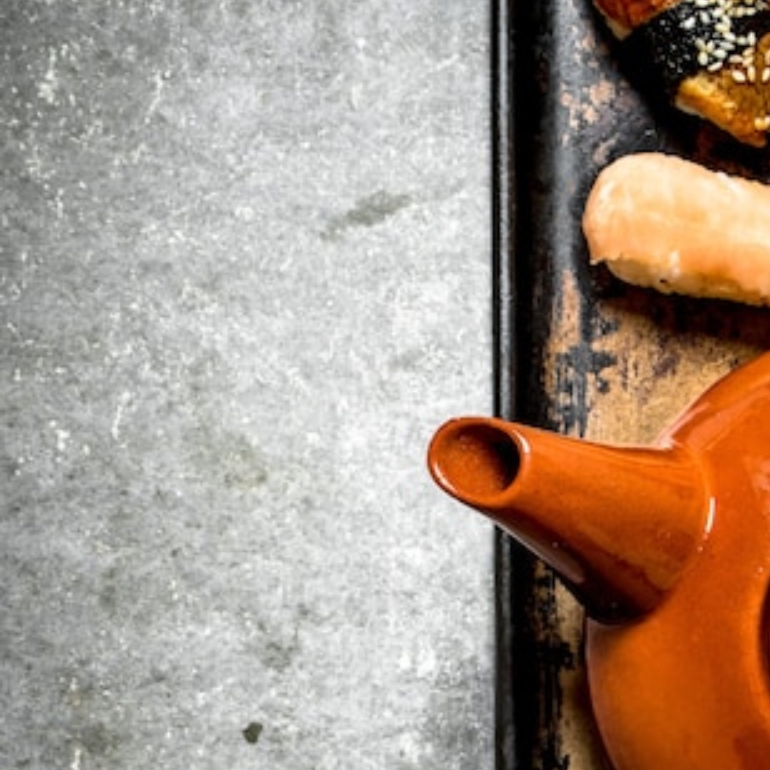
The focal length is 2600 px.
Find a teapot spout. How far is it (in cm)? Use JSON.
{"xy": [581, 506], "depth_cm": 54.7}
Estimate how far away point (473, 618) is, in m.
0.689
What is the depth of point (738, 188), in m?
0.652
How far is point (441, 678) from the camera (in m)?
0.692
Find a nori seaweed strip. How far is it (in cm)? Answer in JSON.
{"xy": [698, 33], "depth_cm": 64.9}
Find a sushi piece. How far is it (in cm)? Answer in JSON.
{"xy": [706, 233], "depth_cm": 64.7}
